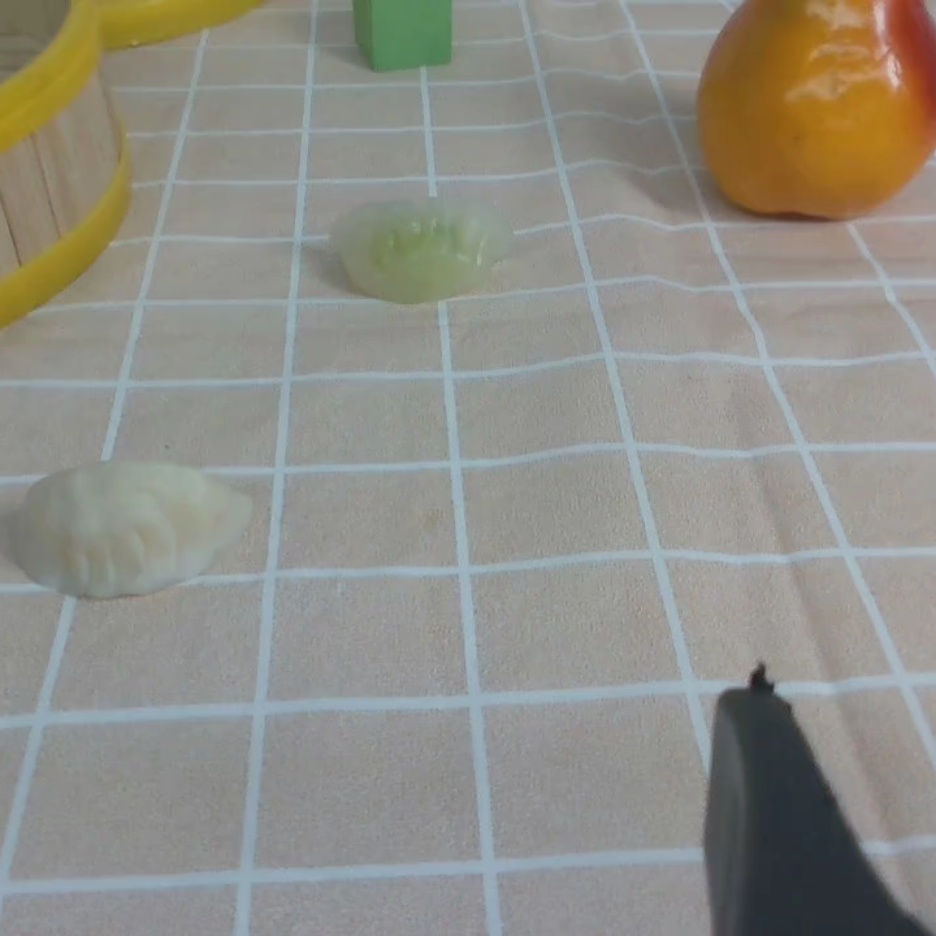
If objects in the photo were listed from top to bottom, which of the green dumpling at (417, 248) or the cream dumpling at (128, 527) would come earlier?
the green dumpling
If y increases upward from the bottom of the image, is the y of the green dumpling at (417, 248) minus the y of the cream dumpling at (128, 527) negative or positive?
positive
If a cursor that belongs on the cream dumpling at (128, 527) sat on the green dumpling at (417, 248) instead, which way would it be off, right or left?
right
